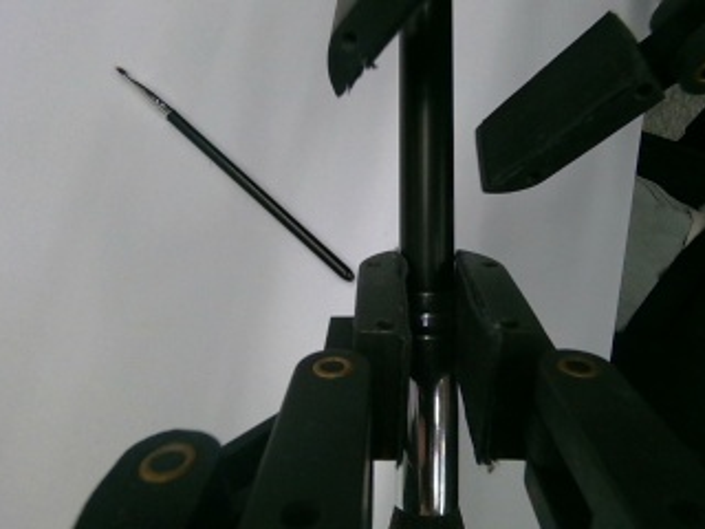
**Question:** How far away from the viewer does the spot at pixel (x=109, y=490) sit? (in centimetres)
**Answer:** I'd estimate 5.3cm.

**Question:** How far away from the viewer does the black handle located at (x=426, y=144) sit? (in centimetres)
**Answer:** I'd estimate 8.7cm.

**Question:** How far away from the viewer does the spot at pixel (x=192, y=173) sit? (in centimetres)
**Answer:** I'd estimate 22.2cm.

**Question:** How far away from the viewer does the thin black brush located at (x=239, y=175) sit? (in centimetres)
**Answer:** I'd estimate 21.9cm.

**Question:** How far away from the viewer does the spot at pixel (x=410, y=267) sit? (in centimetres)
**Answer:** I'd estimate 9.0cm.

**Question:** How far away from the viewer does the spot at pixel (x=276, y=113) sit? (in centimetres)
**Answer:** I'd estimate 22.8cm.

